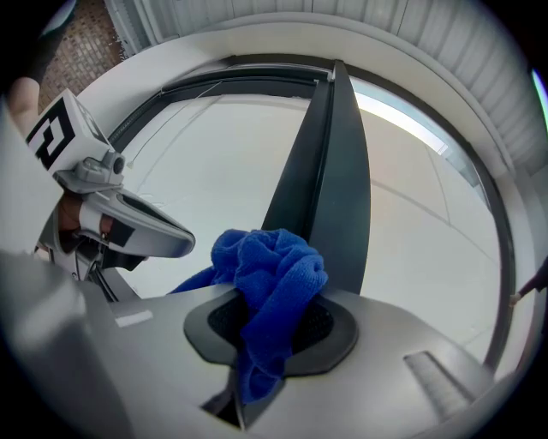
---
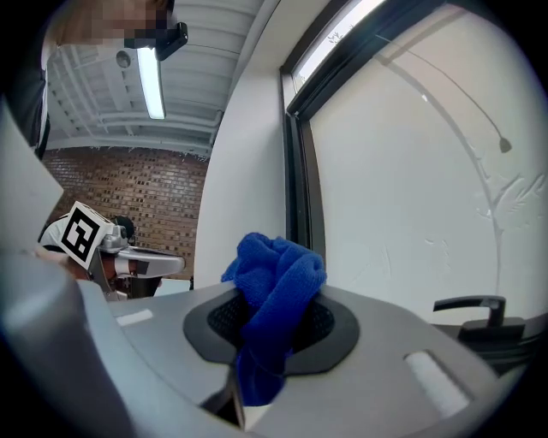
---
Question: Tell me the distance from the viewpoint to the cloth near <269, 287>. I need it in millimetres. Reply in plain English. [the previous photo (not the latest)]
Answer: The z-distance from the camera to the cloth near <269, 287> is 80mm.

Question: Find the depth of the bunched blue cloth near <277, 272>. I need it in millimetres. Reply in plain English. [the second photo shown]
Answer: The bunched blue cloth near <277, 272> has a depth from the camera of 84mm.

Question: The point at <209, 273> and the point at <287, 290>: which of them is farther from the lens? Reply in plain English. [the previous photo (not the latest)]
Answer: Comparing the point at <287, 290> and the point at <209, 273>, the more distant object is the point at <209, 273>.

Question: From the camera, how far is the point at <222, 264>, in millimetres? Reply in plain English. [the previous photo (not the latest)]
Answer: Along the camera's viewing axis, the point at <222, 264> is 98mm out.

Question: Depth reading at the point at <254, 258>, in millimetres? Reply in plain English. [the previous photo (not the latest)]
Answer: The distance from the camera to the point at <254, 258> comes out to 86mm.

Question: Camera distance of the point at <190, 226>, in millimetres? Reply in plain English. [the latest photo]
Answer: The distance between the lens and the point at <190, 226> is 1506mm.

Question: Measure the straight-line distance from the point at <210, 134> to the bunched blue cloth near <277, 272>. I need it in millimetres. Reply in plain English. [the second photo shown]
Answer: As the crow flies, the point at <210, 134> to the bunched blue cloth near <277, 272> is 2156mm.

